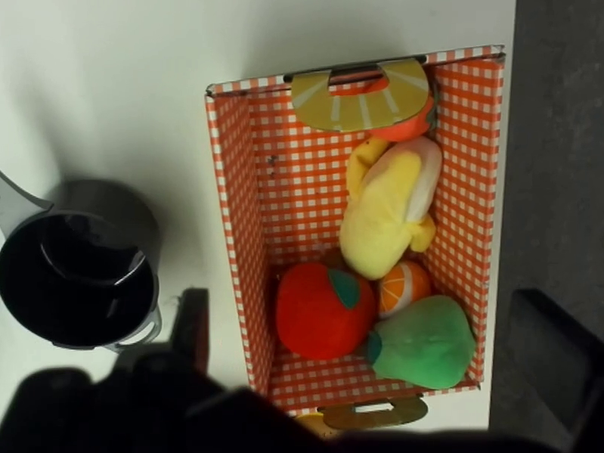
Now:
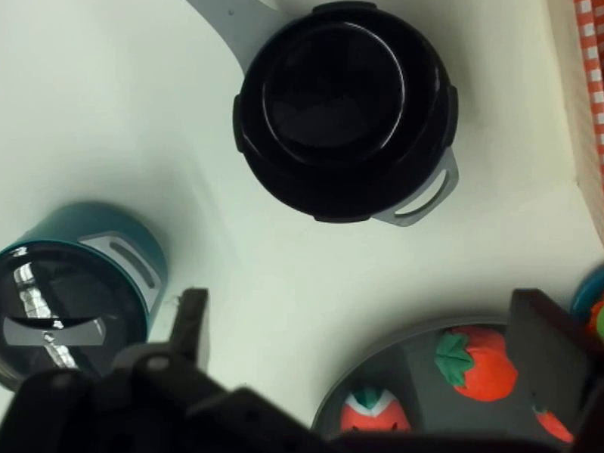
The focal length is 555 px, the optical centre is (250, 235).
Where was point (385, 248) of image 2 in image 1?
hidden
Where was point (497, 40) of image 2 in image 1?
[221, 219]
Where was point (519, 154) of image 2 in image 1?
[233, 295]
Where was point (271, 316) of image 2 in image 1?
hidden
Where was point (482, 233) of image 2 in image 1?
hidden
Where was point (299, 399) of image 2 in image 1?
hidden
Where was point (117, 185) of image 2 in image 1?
out of view
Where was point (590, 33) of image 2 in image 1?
[234, 270]
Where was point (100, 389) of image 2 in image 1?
on the gripper
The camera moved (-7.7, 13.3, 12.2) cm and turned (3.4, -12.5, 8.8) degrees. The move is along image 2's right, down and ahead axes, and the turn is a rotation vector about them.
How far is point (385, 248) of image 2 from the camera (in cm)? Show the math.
In image 1: hidden, so can't triangulate
Depth by eye ≈ 41.0 cm
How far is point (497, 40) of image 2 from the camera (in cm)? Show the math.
In image 1: (221, 219)
Lens distortion: small
Corrected for the turn = (221, 219) rotated by (-3.4, 12.5, -8.8) degrees = (343, 247)
Parallax in y = 247 - 40 = 207 px
Pixels from centre = 247 - 235 = 12 px
Depth = (focal length * move down - pixels from centre * move ahead) / parallax = (555 * 13.3 - 12 * 12.2) / 207 = (7381.5 - 146.4) / 207 = 7235.1 / 207 = 35.0 cm
